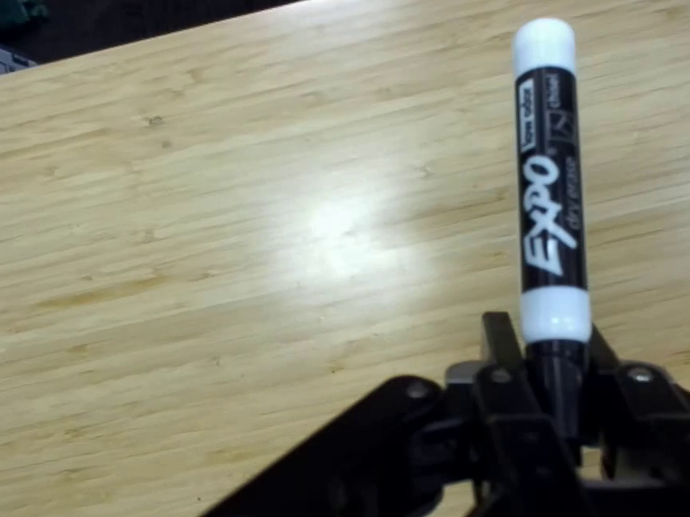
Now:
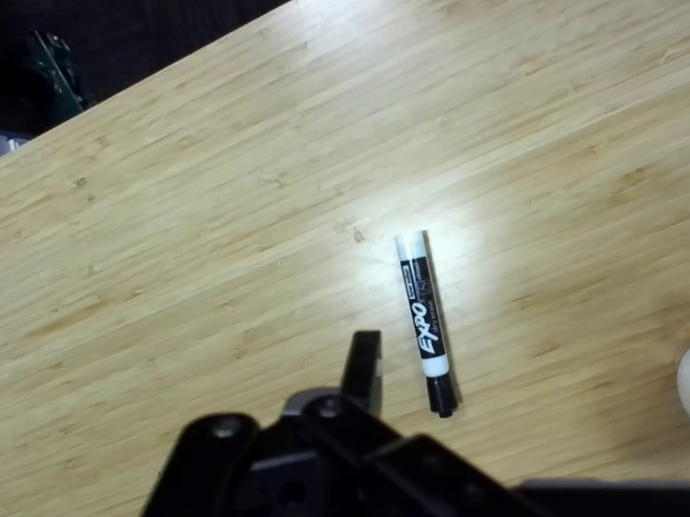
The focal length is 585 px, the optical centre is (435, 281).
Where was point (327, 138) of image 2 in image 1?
[496, 130]
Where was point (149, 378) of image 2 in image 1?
[207, 382]
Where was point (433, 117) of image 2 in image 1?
[626, 132]
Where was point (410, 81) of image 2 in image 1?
[609, 85]
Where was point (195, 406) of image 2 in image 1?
[265, 423]
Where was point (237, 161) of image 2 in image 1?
[375, 135]
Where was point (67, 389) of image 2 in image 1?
[87, 381]
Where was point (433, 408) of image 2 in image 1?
hidden
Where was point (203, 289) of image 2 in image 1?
[302, 283]
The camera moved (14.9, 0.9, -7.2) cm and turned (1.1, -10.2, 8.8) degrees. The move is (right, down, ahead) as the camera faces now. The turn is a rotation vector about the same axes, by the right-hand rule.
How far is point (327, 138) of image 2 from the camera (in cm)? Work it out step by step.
Match in image 1: (496, 130)
Lens distortion: small
Corrected for the turn = (496, 130) rotated by (-1.1, 10.2, -8.8) degrees = (579, 121)
Disparity in x = 579 - 327 = 252 px
Pixels from centre = 579 - 435 = 144 px
Depth = (focal length · move right - pixels from centre · move ahead) / disparity = (585 · 14.9 - 144 · (-7.2)) / 252 = (8716.5 - (-1036.8)) / 252 = 9753.3 / 252 = 38.7 cm
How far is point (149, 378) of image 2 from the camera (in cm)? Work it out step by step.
Match in image 1: (207, 382)
Lens distortion: small
Corrected for the turn = (207, 382) rotated by (-1.1, 10.2, -8.8) degrees = (337, 413)
Disparity in x = 337 - 149 = 188 px
Pixels from centre = 337 - 435 = -98 px
Depth = (focal length · move right - pixels from centre · move ahead) / disparity = (585 · 14.9 - (-98) · (-7.2)) / 188 = (8716.5 - 705.6) / 188 = 8010.9 / 188 = 42.6 cm
